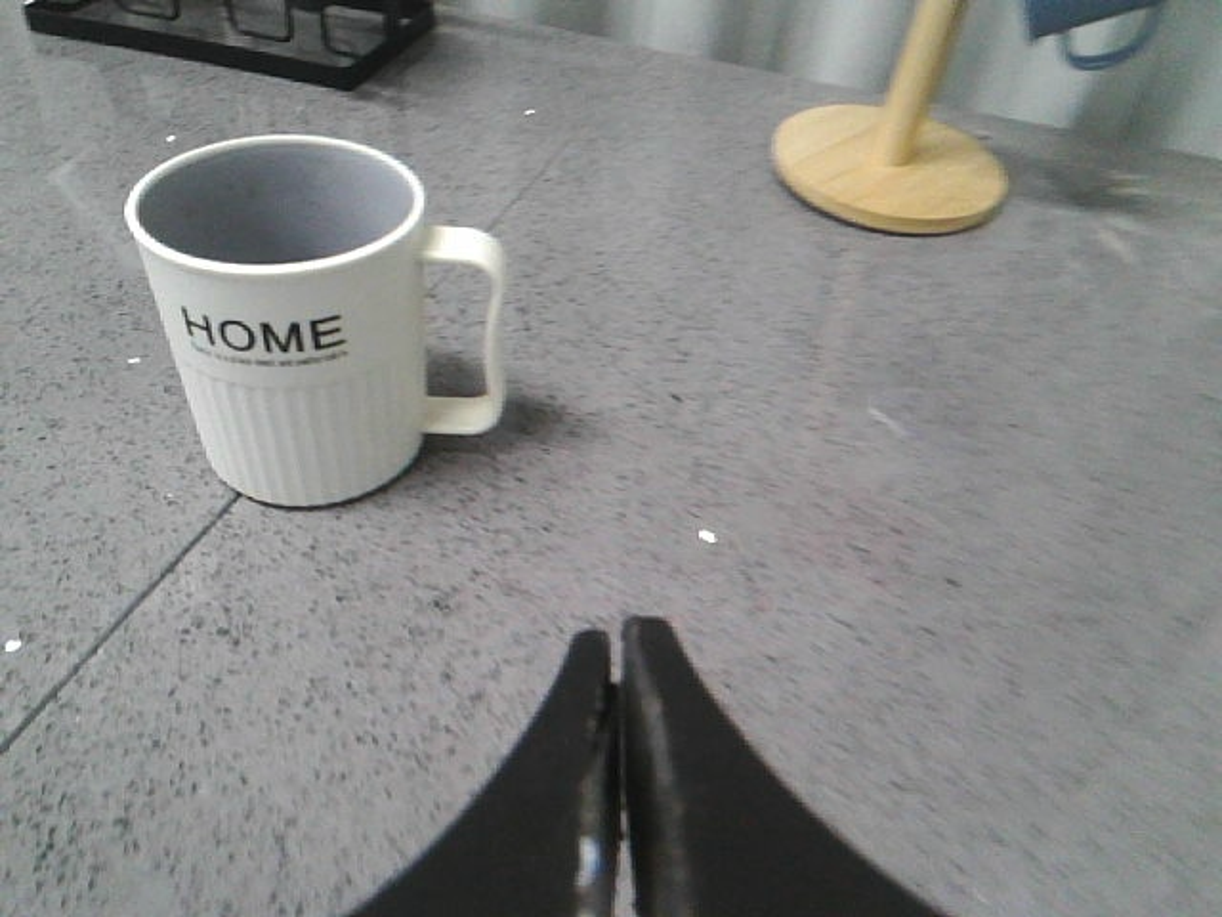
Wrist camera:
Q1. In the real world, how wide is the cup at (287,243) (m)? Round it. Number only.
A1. 0.10

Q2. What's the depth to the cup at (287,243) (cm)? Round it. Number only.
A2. 32

